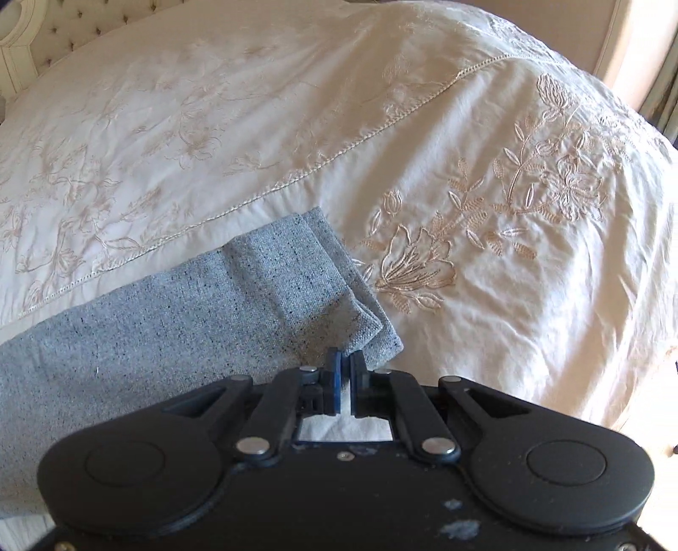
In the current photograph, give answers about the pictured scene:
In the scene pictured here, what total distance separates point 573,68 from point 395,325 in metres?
0.484

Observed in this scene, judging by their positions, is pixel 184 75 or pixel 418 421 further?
pixel 184 75

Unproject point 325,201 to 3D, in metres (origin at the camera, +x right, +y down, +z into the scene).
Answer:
(-0.020, -0.071, 0.277)

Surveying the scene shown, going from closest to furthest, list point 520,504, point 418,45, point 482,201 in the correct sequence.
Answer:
point 520,504
point 482,201
point 418,45

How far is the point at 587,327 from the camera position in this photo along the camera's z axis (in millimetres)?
190

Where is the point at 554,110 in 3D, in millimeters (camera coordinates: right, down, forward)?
(201, -166, 227)

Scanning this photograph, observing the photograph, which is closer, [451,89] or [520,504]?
[520,504]

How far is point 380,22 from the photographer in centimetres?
40.6

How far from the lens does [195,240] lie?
26.9cm

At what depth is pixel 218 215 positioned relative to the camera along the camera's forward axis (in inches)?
11.38

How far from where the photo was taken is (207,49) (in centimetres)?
59.7

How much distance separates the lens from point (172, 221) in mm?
288

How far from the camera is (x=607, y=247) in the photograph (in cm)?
19.4

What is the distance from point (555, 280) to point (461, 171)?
0.119m

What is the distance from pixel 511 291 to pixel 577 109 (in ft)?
0.712

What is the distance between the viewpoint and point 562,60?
311 millimetres

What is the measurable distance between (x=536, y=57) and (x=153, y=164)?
0.533 metres
